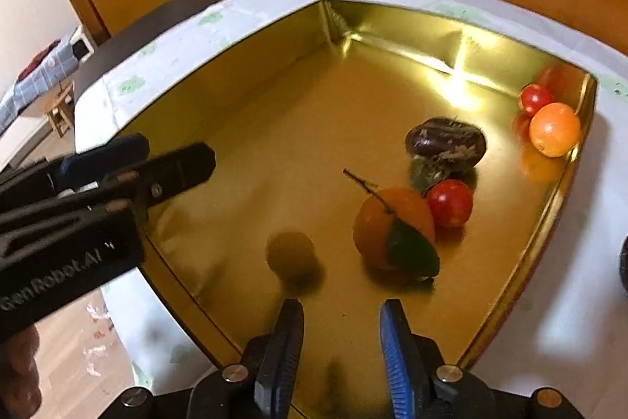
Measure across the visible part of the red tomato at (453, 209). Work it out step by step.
Physical span ≈ 2.6 cm
Edge pixels: (443, 180), (460, 226)
Apparent span = √((460 - 443)² + (226 - 180)²) = 49 px
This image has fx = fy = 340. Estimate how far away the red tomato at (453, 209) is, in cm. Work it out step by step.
Distance from the camera = focal length × physical span / apparent span = 340 × 2.6 / 49 = 18.0 cm
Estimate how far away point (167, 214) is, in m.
0.23
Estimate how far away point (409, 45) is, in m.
0.28
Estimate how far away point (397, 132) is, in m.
0.24
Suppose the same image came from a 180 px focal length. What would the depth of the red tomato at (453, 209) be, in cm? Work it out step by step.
Distance from the camera = focal length × physical span / apparent span = 180 × 2.6 / 49 = 9.6 cm
